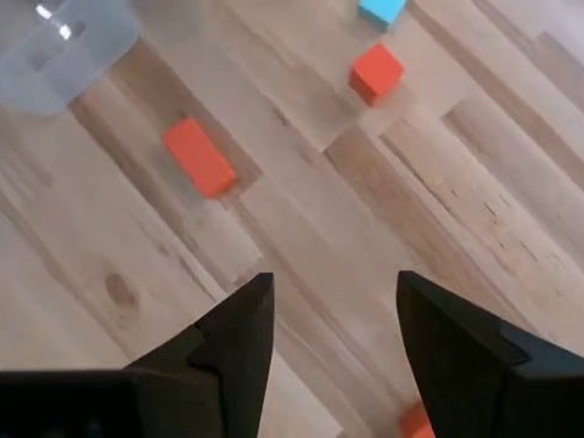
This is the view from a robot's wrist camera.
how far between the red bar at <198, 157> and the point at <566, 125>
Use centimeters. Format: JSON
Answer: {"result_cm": 29.5}
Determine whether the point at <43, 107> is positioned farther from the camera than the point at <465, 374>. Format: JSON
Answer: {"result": true}
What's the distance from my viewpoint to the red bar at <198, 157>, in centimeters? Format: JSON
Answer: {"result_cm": 31.4}
